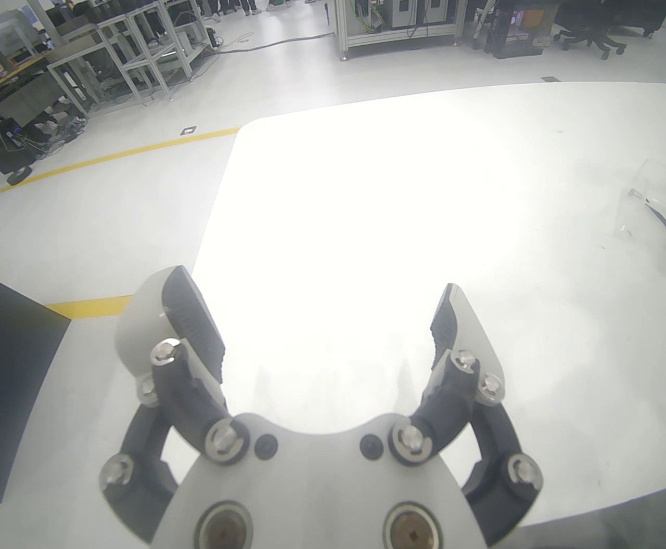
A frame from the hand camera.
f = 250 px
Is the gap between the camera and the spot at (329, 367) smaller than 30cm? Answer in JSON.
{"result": true}
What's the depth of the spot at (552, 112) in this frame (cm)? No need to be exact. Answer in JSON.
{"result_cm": 38}
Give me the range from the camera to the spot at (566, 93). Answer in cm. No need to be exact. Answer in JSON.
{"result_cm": 41}
